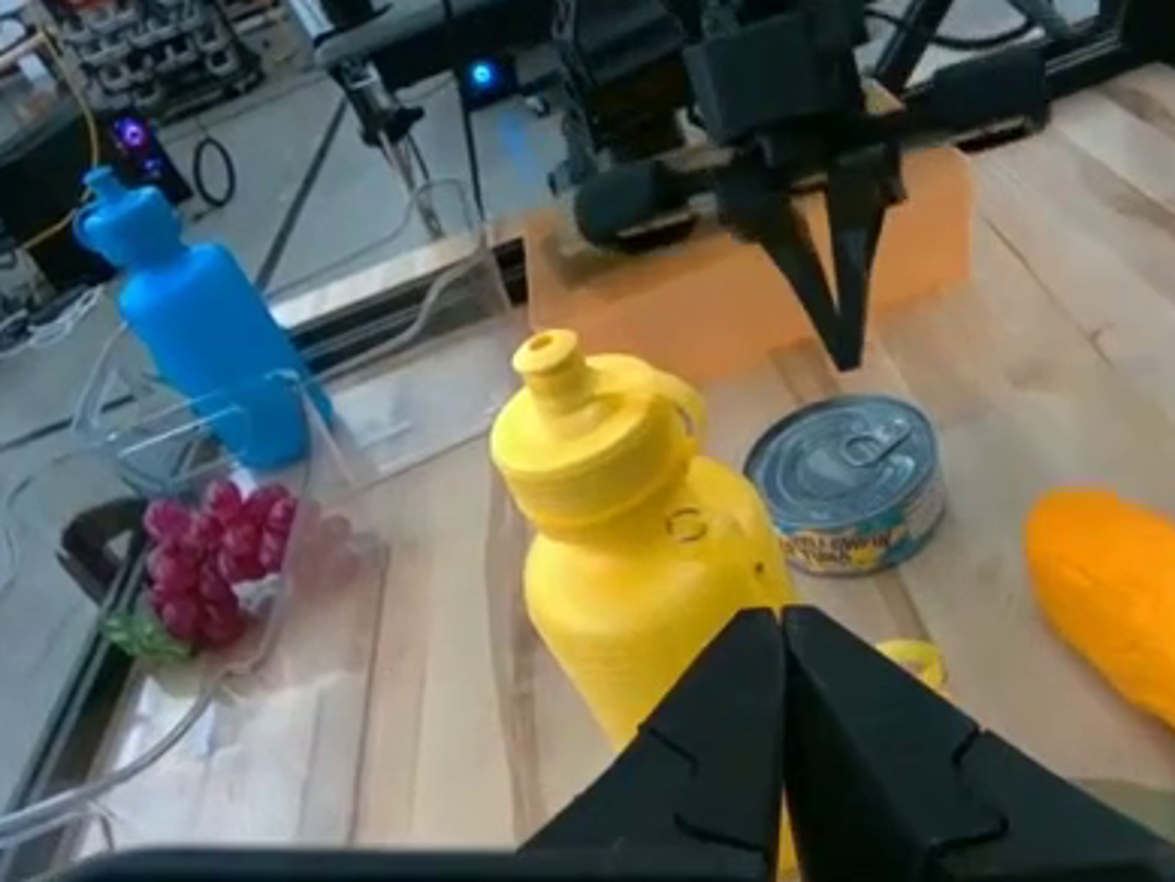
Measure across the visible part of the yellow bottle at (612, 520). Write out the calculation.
Actual size ≈ 5.9 cm
Edges: (527, 570), (715, 461)
Apparent size = sqrt((715 - 527)^2 + (570 - 461)^2) = 217 px
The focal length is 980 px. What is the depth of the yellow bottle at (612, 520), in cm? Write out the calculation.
Depth = focal length * actual size / apparent size = 980 * 5.9 / 217 = 26.6 cm
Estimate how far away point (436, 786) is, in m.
0.404
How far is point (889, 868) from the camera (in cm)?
6.8
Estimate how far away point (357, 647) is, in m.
0.487
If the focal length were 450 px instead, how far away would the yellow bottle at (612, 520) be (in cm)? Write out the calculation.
Depth = focal length * actual size / apparent size = 450 * 5.9 / 217 = 12.2 cm
